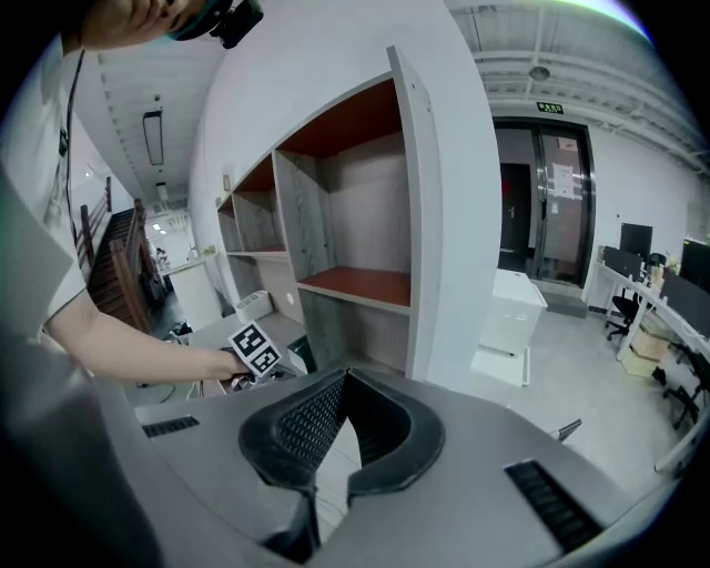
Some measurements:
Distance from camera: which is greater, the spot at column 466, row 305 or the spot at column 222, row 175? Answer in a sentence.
The spot at column 222, row 175 is further away.
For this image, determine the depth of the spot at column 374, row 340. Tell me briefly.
44.2 centimetres.
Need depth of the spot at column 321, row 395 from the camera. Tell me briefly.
Looks like 7.4 centimetres.
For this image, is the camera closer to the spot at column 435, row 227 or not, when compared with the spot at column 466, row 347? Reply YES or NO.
YES
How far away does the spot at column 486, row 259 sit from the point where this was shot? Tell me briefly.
Somewhere near 22.6 centimetres.
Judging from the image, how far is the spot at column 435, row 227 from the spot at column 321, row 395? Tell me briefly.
Straight line: 24.9 centimetres.
